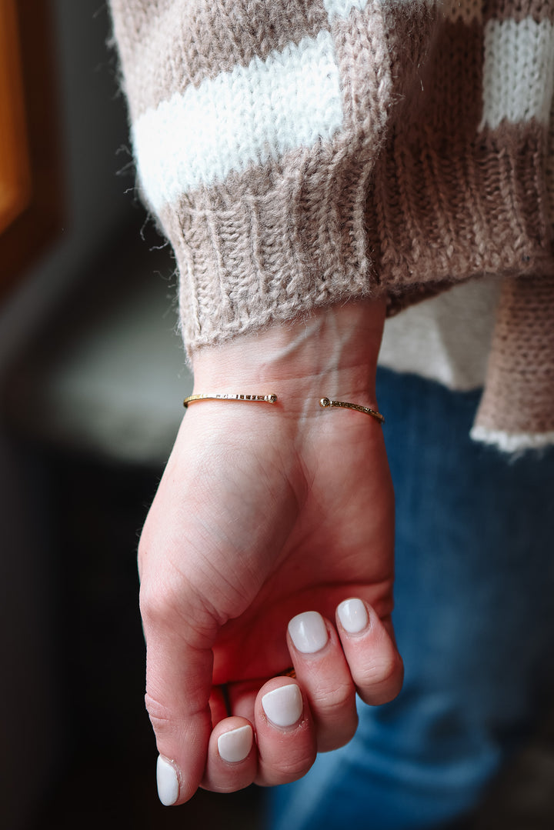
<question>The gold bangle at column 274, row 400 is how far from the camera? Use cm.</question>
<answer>Approximately 27.4 centimeters.</answer>
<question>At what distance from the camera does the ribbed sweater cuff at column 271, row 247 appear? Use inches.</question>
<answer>About 10.4 inches from the camera.</answer>
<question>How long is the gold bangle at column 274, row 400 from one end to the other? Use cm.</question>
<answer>Looks like 5.9 centimeters.</answer>
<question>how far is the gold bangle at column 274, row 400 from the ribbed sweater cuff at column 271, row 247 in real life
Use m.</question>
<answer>Roughly 0.045 meters in a straight line.</answer>
